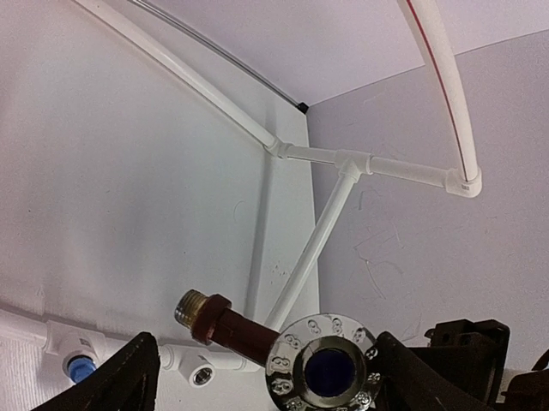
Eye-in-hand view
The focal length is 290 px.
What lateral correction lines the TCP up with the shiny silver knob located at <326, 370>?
0.019 m to the right
